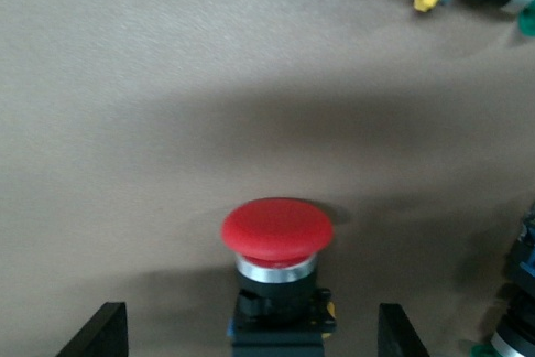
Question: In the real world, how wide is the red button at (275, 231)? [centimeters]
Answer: Probably around 4 cm.

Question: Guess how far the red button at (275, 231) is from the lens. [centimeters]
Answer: Its depth is about 15 cm.

